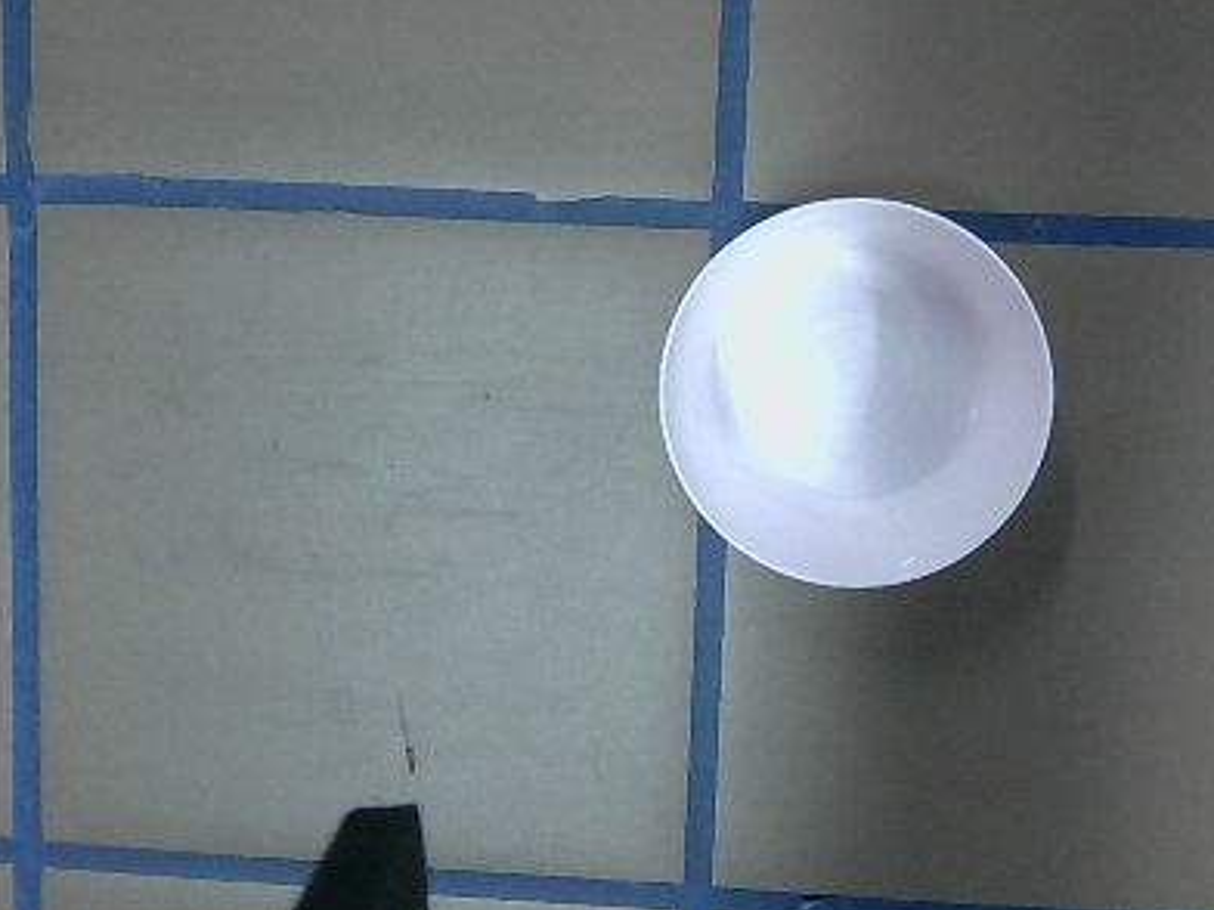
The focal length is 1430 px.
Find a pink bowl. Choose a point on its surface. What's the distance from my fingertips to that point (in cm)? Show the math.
Where the fingertips would meet: at (853, 828), depth ≈ 16.0 cm
Pink bowl: at (856, 385), depth ≈ 47.1 cm
Ahead = object depth − fingertip depth = 47.1 − 16.0 = 31.1 cm
Right of the fingertips ≈ 2.4 cm
Down from the fingertips ≈ -3.3 cm
Distance = √(ahead² + right² + down²) = √(31.1² + 2.4² + (-3.3)²) = 31.4 cm
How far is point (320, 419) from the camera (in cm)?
48.4
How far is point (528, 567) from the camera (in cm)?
48.6
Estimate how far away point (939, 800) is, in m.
0.487
